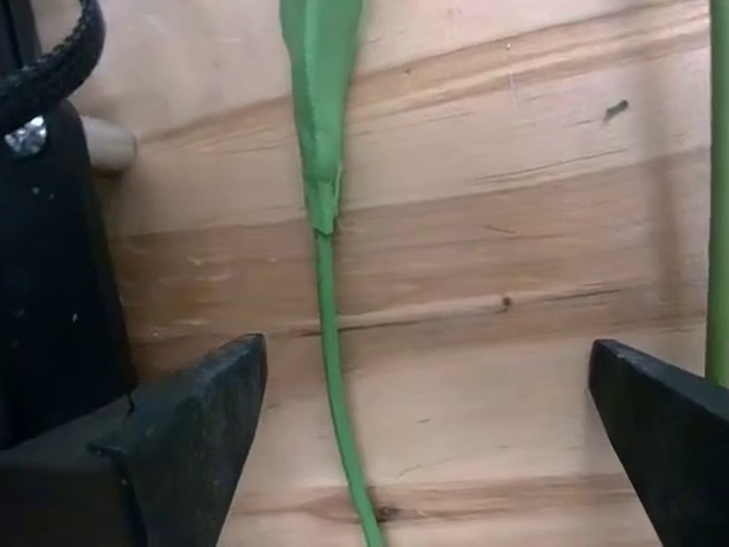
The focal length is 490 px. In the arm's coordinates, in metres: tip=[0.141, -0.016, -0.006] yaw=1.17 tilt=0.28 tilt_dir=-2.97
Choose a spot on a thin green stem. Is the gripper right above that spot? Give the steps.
Thin green stem: at (331, 365)
Going straight down, the gripper lands at: (439, 354)
Error right in the image ≈ -0.026 m
Error up in the image ≈ -0.002 m
Image right, in the arm's axes = (cos(yaw), sin(yaw)) = (cos(1.17), sin(1.17)) = (0.390, 0.921)
Image up, in the arm's axes = (-sin(yaw), cos(yaw)) = (-0.921, 0.390)
Move = error right · image right + error up · image up = -0.026 · (0.390, 0.921) + (-0.002) · (-0.921, 0.390) = (-0.008, -0.025) m
Target = tip + move = (0.141, -0.016) + (-0.008, -0.025) = (0.133, -0.041) m
Distance to move = √((-0.008)² + (-0.025)²) = 0.026 m
Lined up (within 0.02 m)? 0.026 ≥ 0.02, so no
